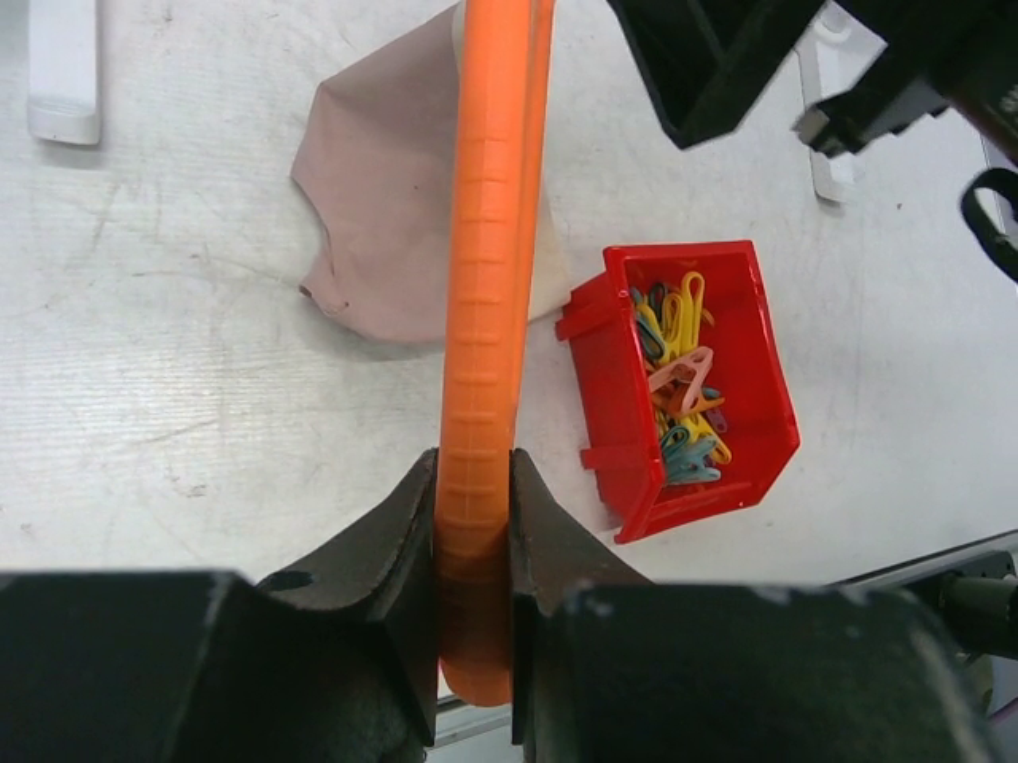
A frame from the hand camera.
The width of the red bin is 5 inches.
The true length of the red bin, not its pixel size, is 7 inches.
